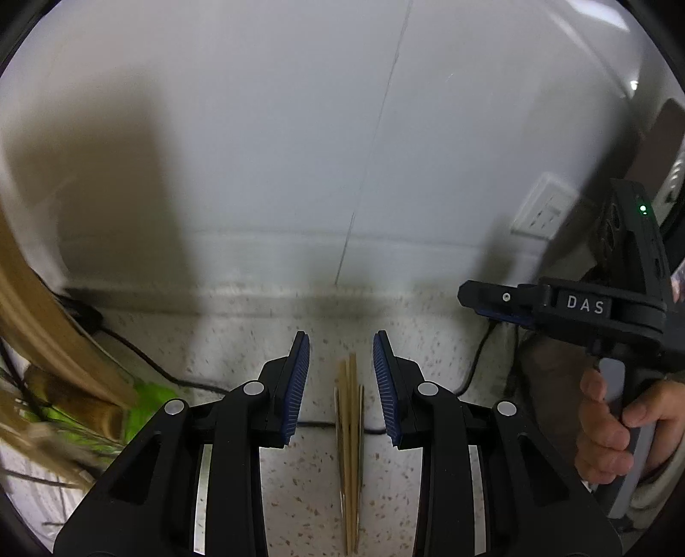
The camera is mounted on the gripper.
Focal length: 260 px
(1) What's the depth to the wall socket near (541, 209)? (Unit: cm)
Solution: 23.2 centimetres
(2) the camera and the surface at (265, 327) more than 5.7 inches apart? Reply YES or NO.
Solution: YES
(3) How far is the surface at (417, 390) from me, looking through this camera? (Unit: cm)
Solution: 7.5 centimetres
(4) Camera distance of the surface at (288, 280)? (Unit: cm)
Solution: 28.1 centimetres
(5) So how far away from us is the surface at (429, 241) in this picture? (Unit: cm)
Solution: 26.0 centimetres
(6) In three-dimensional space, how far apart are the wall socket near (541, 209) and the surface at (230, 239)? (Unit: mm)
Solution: 336 millimetres
